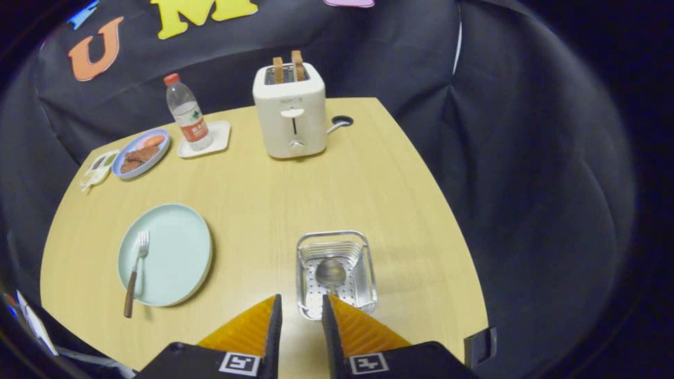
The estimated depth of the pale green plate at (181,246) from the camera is 11.5 inches.
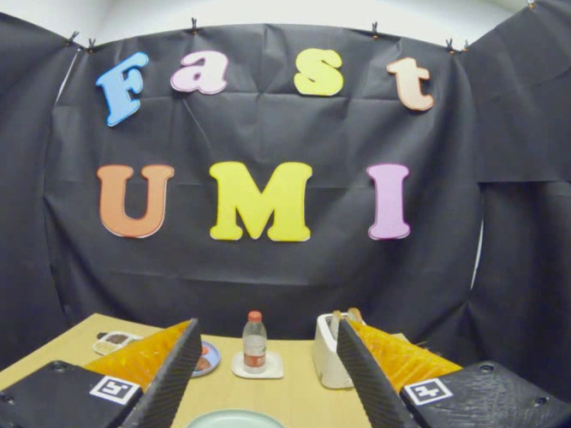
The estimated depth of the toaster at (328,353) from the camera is 22.8 inches.
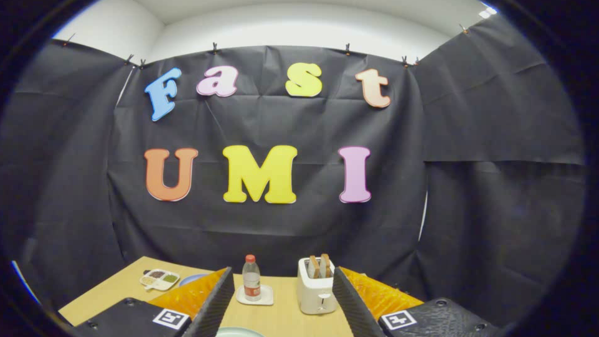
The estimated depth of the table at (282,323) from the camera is 17.7 inches.
